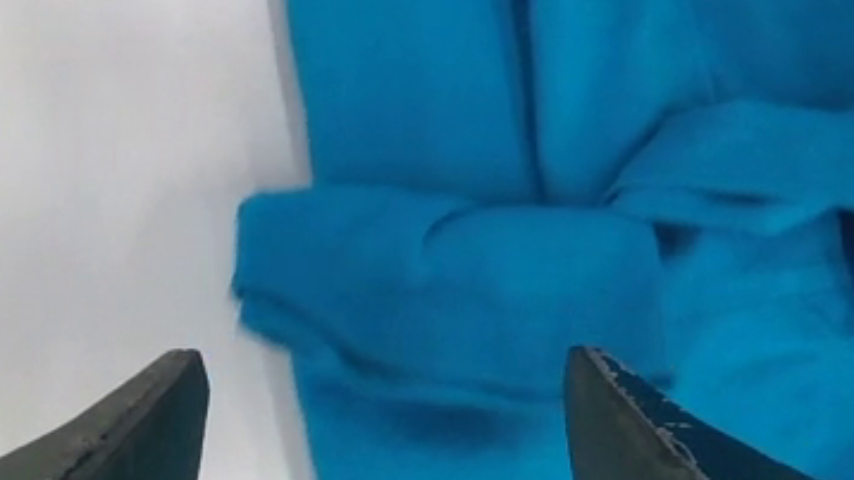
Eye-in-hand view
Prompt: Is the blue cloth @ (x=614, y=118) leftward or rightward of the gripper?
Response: right

